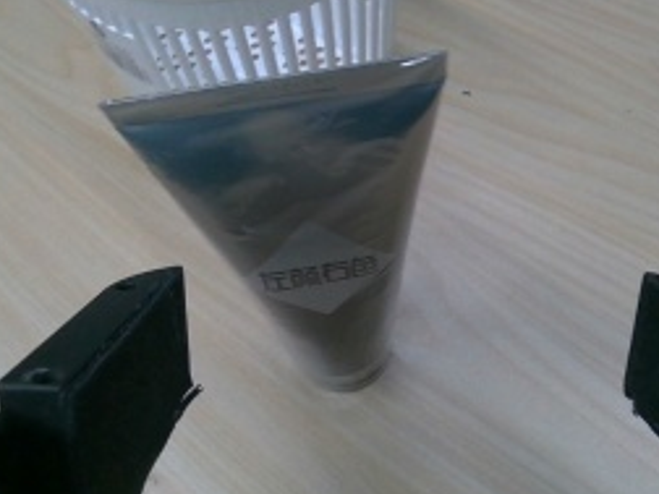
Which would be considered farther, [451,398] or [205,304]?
[205,304]

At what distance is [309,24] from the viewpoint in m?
0.202

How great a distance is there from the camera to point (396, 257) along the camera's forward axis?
15.0 cm

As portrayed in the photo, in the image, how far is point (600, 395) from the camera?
0.207 m

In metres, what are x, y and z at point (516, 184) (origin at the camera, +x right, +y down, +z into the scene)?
(0.084, -0.028, 0.254)

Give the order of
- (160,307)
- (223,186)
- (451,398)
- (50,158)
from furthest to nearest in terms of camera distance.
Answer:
(50,158) > (451,398) > (223,186) > (160,307)

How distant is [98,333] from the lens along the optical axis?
76 millimetres

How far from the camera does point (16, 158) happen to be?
0.291 m

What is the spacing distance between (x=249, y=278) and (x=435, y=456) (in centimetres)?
10.8

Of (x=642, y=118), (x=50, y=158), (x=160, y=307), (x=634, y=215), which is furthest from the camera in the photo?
(x=50, y=158)

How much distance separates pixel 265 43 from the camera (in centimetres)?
20.2

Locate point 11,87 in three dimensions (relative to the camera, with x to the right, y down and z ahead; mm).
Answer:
(-172, -86, 315)

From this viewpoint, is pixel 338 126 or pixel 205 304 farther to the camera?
pixel 205 304

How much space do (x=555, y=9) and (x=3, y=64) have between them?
30.5cm

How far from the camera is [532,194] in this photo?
25.0cm

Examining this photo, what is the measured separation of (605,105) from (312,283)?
0.665 feet

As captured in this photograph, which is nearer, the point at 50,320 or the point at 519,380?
the point at 519,380

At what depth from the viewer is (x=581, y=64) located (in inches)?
11.15

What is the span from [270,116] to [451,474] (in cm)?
15.3

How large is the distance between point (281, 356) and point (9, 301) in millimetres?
124

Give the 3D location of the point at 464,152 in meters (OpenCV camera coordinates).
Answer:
(0.063, -0.044, 0.265)

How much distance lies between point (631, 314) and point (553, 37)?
0.155 meters

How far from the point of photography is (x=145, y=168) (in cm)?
28.0
